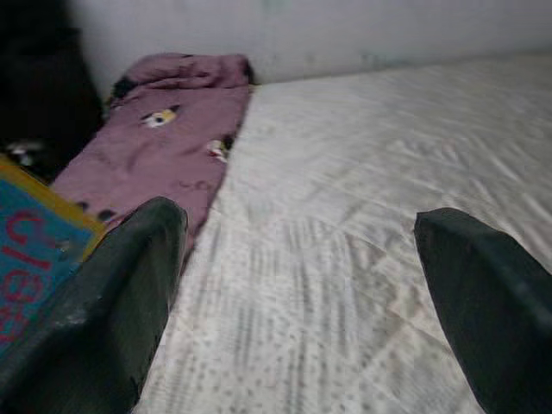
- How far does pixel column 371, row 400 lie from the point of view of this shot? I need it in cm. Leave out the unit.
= 38.5
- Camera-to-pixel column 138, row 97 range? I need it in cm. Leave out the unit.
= 118.4
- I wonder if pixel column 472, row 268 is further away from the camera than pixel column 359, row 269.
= No.
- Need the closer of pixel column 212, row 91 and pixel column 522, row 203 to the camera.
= pixel column 522, row 203
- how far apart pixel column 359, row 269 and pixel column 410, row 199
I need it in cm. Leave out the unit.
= 19.4
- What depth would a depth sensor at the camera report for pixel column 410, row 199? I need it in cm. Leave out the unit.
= 64.2
